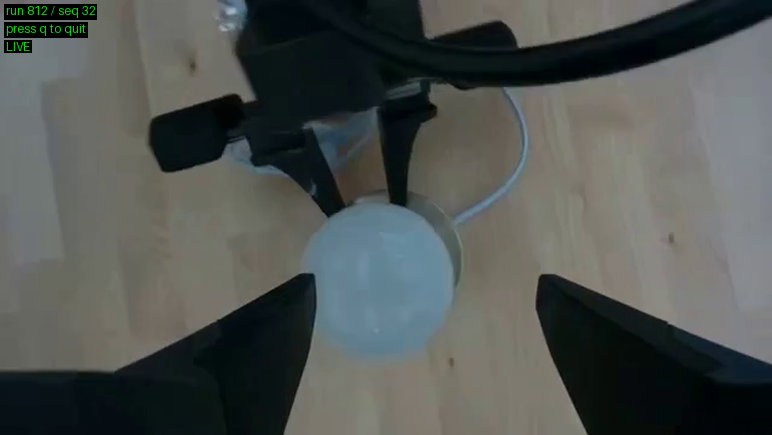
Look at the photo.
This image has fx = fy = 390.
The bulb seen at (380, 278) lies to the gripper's left.
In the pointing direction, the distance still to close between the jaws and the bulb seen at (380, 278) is 4.4 centimetres.
